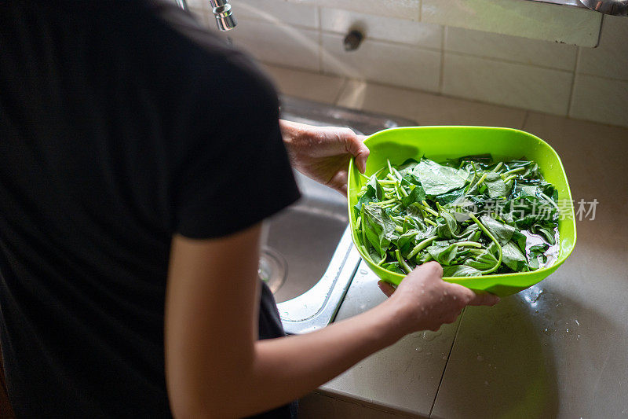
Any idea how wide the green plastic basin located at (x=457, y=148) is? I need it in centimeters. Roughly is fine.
27 cm
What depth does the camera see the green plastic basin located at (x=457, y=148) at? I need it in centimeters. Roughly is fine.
112 cm
